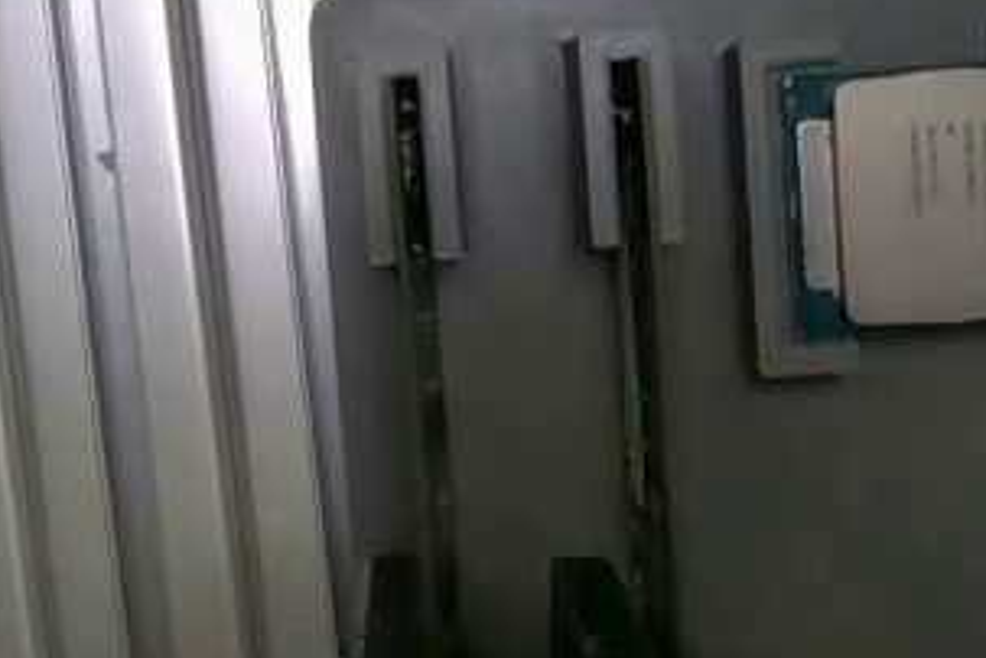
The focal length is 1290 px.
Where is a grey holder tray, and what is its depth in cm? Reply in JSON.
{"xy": [981, 519], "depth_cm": 23.1}
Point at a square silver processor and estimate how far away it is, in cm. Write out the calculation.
Pixel: (945, 154)
Opposite edges: (943, 69), (957, 320)
Size in pixels = √((957 - 943)² + (320 - 69)²) = 251 px
True size ≈ 4.2 cm
Distance = focal length · true size / size in pixels = 1290 · 4.2 / 251 = 21.6 cm
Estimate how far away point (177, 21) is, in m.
0.24
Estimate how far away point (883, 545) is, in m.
0.23
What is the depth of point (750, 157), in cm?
21.9
